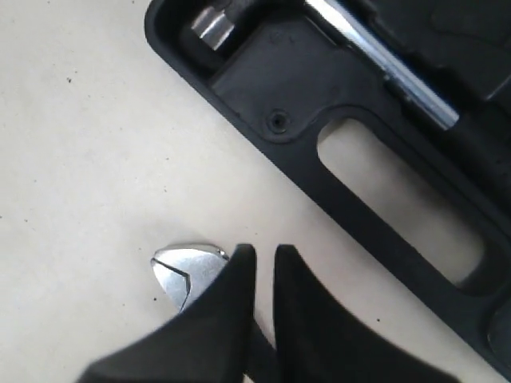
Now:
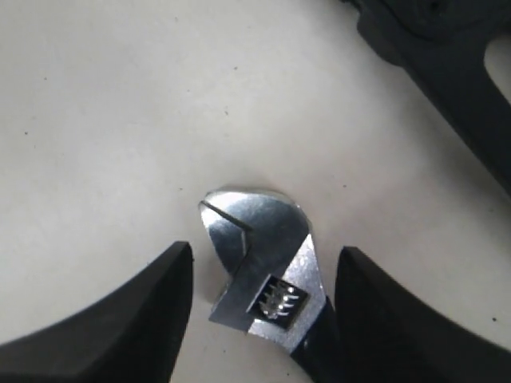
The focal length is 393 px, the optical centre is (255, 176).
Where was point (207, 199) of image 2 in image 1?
[156, 256]
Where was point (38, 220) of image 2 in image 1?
[42, 281]
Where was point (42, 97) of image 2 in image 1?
[35, 194]
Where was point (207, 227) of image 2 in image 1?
[158, 277]
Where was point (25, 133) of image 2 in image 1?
[26, 220]
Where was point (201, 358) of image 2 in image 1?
hidden
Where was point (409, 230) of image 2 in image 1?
[306, 262]
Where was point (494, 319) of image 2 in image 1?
[378, 320]
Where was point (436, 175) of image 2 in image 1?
[320, 220]
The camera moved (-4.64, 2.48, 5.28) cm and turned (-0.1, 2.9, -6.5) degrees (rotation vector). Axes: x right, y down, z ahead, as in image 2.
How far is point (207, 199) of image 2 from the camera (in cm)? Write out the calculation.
In image 1: (156, 256)
Lens distortion: small
Corrected for the turn = (156, 256) rotated by (0.1, -2.9, 6.5) degrees = (126, 243)
Parallax in x = 126 − 207 = -81 px
Pixels from centre = 126 − 255 = -129 px
Depth = (focal length × move right − pixels from centre × move ahead) ÷ parallax = (393 × (-4.64) − (-129) × 5.28) ÷ (-81) = (-1823.52 − (-681.12)) ÷ (-81) = -1142.4 ÷ (-81) = 14.1 cm
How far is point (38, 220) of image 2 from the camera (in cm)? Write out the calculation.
In image 1: (42, 281)
Lens distortion: small
Corrected for the turn = (42, 281) rotated by (0.1, -2.9, 6.5) degrees = (5, 257)
Parallax in y = 257 − 220 = 37 px
Pixels from centre = 257 − 176 = 81 px
Depth = (focal length × move down − pixels from centre × move ahead) ÷ parallax = (393 × 2.48 − 81 × 5.28) ÷ 37 = (974.64 − 427.68) ÷ 37 = 546.96 ÷ 37 = 14.8 cm
